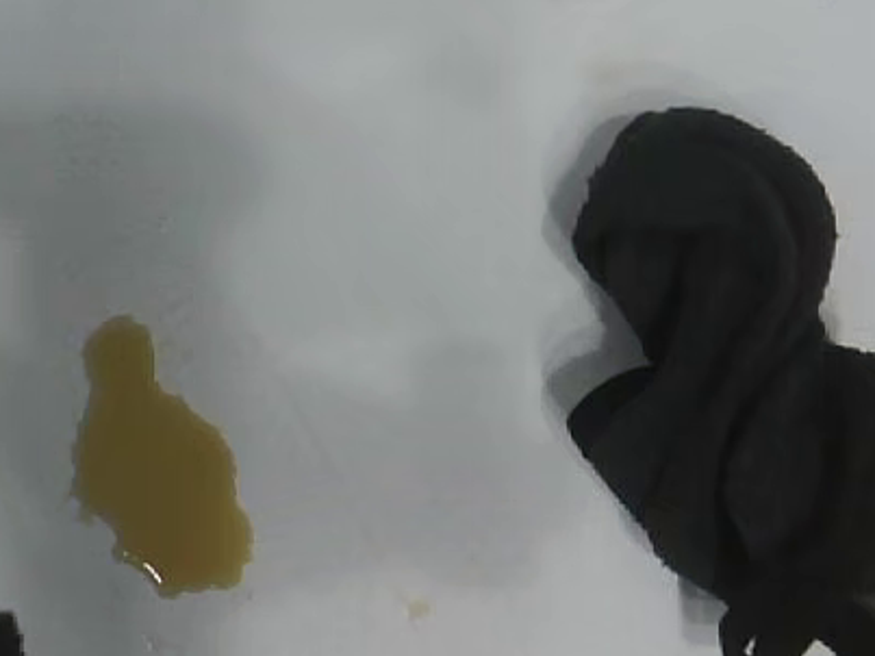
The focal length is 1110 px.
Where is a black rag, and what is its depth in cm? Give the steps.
Location: (761, 457)
Edges: (623, 133), (828, 621)
Size in pixels = √((828 - 623)² + (621 - 133)²) = 529 px
Real size ≈ 11.3 cm
Depth = focal length × real size / size in pixels = 1110 × 11.3 / 529 = 23.7 cm
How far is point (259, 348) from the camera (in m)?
0.290
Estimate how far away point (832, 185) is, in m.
0.259
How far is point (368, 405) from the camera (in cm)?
28.3
